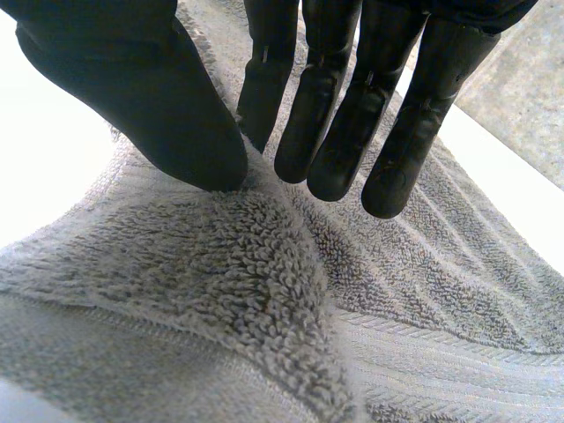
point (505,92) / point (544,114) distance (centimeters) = 7.6
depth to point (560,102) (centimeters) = 57.7
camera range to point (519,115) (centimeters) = 62.4
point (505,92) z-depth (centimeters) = 63.4
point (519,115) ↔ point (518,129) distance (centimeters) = 2.5
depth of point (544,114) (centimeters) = 59.7
